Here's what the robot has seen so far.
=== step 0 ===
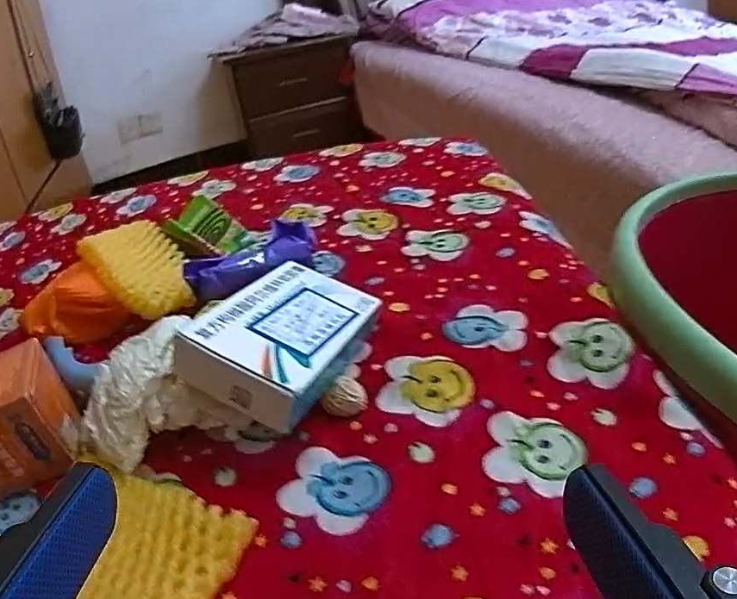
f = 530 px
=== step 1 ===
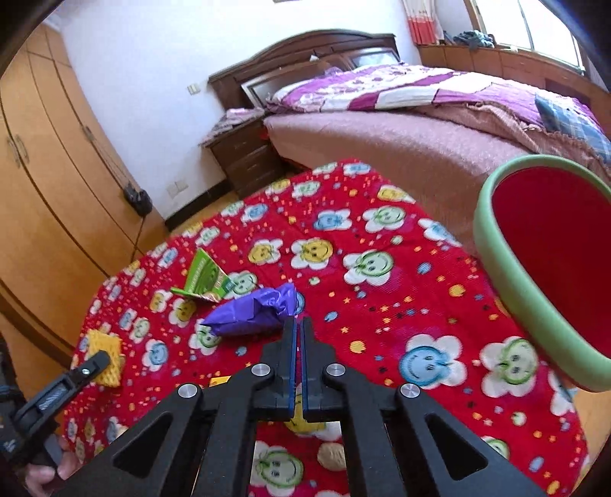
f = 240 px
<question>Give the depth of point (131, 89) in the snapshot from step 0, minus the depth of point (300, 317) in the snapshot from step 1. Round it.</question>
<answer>161 cm</answer>
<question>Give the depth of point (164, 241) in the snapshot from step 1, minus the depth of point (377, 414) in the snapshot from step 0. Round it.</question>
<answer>132 cm</answer>
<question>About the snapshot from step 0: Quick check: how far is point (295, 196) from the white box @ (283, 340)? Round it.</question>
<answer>23 cm</answer>
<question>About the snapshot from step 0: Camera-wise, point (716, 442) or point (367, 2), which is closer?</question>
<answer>point (716, 442)</answer>
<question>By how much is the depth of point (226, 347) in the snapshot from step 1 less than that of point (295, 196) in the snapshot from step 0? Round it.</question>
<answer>23 cm</answer>
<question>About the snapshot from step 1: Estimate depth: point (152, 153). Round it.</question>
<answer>143 cm</answer>
